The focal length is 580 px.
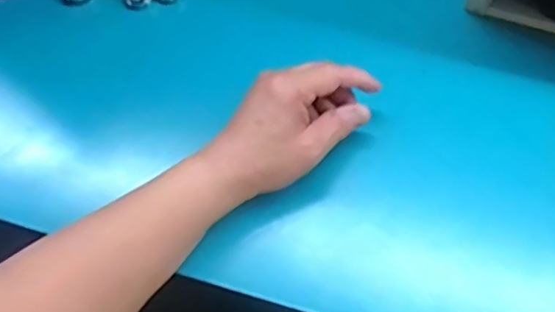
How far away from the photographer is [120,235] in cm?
39.5

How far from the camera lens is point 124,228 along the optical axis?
39.7 centimetres

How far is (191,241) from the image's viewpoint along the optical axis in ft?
1.368

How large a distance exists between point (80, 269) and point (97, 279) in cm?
1.2

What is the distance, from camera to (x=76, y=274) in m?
0.388

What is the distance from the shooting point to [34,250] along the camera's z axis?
40.0cm

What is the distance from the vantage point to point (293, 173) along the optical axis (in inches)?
16.22

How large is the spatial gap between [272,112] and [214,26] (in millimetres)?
240

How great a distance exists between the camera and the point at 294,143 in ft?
1.319

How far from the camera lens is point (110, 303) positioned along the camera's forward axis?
400 mm

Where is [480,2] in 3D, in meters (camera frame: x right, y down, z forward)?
(0.177, -0.135, 0.473)

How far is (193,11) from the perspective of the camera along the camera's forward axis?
0.581 m

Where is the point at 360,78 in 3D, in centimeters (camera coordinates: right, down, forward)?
(6.3, -5.7, 41.7)

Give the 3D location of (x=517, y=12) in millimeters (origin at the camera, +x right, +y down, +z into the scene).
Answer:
(211, -128, 472)
